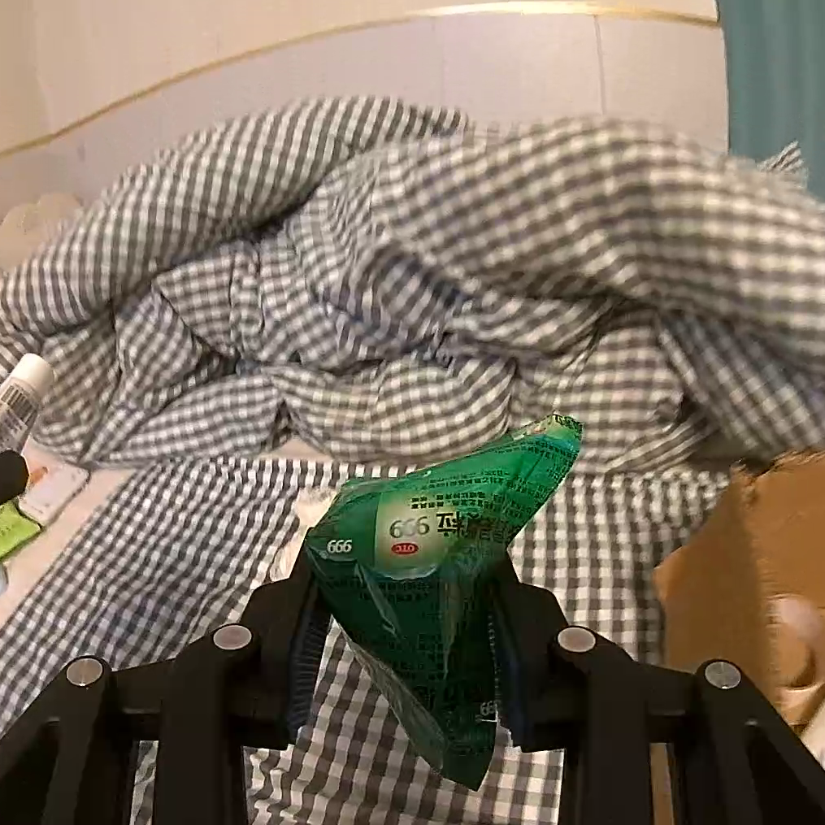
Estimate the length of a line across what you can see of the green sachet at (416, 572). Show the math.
Actual size ≈ 3.9 cm
Edges: (304, 541), (487, 593)
Size in pixels = sqrt((487 - 304)^2 + (593 - 541)^2) = 190 px
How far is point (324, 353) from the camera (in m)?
0.530
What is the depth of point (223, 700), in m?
0.062
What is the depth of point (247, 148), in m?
0.464
